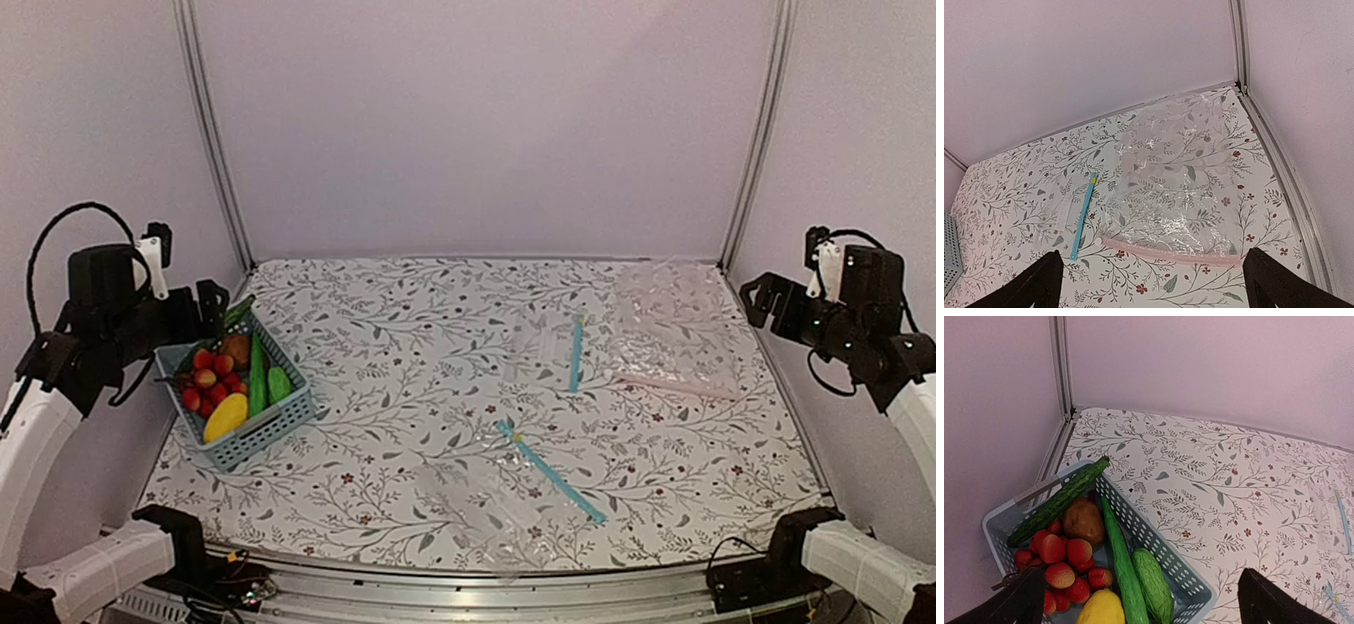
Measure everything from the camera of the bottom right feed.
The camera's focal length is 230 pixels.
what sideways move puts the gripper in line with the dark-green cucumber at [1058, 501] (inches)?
4.9 inches to the left
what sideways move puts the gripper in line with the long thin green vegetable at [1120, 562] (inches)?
1.1 inches to the left
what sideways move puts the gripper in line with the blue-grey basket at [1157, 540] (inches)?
0.9 inches to the right
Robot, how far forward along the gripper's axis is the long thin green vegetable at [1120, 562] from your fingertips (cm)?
15.6 centimeters
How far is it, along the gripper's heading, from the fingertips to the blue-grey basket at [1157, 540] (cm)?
17.6 centimeters
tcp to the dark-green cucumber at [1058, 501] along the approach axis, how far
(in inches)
8.4 inches
